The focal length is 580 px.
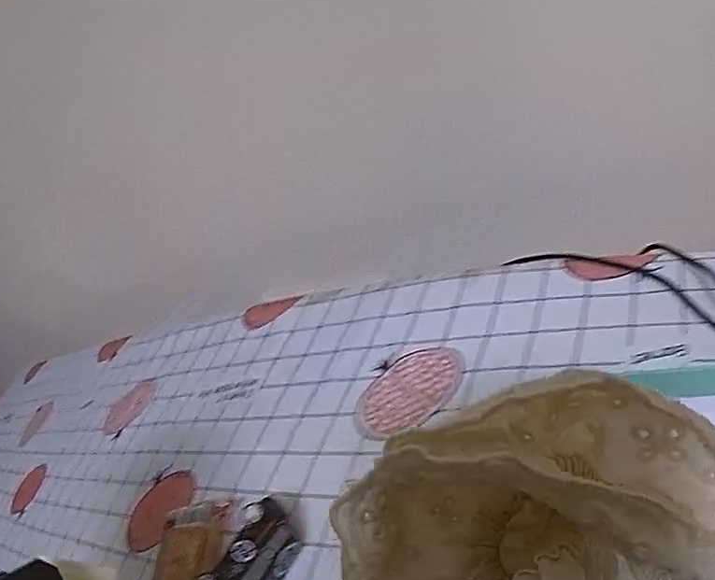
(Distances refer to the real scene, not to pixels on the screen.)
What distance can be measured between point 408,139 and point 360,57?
0.08 m

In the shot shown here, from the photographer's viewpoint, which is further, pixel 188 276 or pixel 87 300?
pixel 87 300

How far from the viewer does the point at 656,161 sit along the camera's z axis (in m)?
0.36

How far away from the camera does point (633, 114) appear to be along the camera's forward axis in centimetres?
35.3

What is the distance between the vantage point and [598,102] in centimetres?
36.1

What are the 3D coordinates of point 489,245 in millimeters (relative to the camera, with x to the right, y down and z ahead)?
(108, -39, 477)

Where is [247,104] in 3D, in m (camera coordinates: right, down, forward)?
(-0.104, -0.168, 0.490)

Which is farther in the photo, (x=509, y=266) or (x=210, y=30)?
(x=210, y=30)

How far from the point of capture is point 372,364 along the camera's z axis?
0.37 meters

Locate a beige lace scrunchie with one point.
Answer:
(555, 490)

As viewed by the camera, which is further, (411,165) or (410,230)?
(410,230)

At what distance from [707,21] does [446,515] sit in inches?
13.53

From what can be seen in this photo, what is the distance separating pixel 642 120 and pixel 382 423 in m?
0.27

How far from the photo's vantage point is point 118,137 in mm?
578

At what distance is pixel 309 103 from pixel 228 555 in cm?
34.8

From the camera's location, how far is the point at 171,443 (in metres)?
0.43

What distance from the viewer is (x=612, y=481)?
0.316 feet

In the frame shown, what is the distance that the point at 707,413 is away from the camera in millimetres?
211
